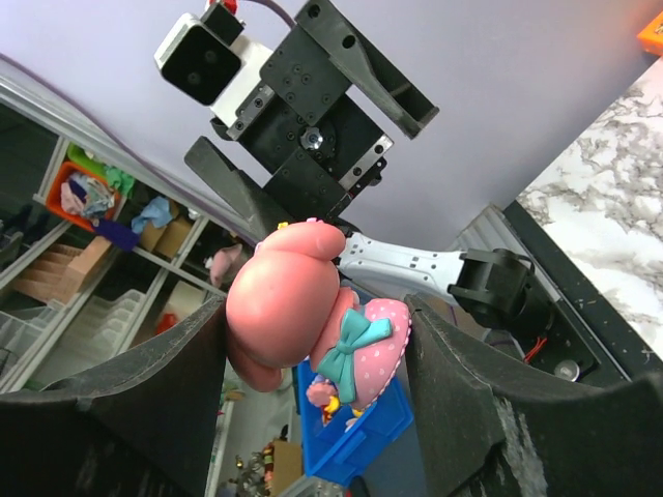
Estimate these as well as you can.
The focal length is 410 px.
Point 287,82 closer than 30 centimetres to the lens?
Yes
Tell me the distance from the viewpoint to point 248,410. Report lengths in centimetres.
I'd say 244.4 centimetres.
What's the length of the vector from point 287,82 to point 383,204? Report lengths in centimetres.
Around 54.3 centimetres.
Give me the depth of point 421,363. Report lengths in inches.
Its depth is about 4.7 inches.
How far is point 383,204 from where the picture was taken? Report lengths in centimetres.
Its depth is about 78.2 centimetres.
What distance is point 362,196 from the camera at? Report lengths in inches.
The camera is 30.3 inches from point 362,196.
